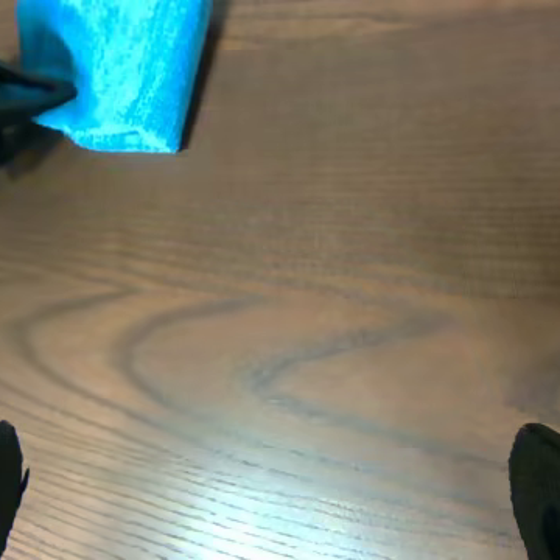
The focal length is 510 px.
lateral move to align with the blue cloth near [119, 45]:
10.0 centimetres left.
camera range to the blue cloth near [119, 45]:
35.2 centimetres.
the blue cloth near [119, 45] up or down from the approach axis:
Up.
